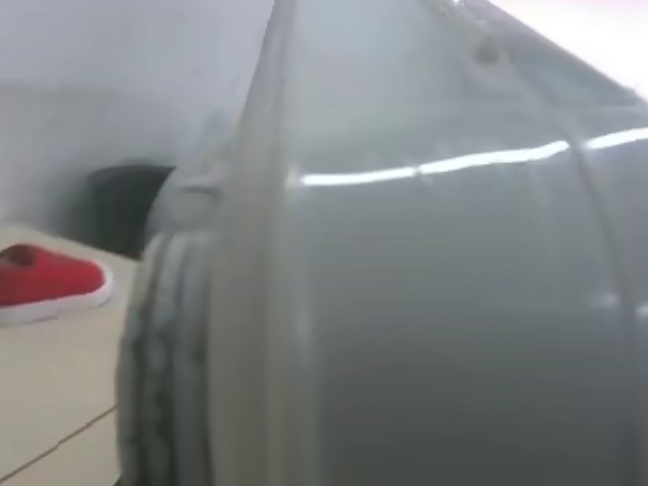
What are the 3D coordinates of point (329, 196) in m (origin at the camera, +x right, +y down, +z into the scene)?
(0.000, -0.004, 0.059)

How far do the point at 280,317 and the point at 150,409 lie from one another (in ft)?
0.04

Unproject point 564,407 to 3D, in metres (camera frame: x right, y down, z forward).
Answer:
(0.018, 0.012, 0.053)

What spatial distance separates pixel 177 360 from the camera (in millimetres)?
54

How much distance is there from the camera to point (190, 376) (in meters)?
0.05

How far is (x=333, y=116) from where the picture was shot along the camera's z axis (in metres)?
0.07

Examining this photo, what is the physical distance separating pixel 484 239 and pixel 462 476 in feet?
0.06

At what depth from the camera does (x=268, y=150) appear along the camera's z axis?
0.07m

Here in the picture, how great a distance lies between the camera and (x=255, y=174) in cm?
6.3

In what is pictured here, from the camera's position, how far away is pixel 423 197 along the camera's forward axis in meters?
0.06

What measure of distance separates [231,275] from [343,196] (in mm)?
11

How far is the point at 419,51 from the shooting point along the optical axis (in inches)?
3.37

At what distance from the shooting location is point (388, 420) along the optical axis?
52 millimetres

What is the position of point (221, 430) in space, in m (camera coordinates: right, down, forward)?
(-0.008, 0.014, 0.053)

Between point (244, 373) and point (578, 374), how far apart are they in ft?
0.08

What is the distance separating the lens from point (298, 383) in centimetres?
5.1

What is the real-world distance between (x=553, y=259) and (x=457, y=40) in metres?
0.04
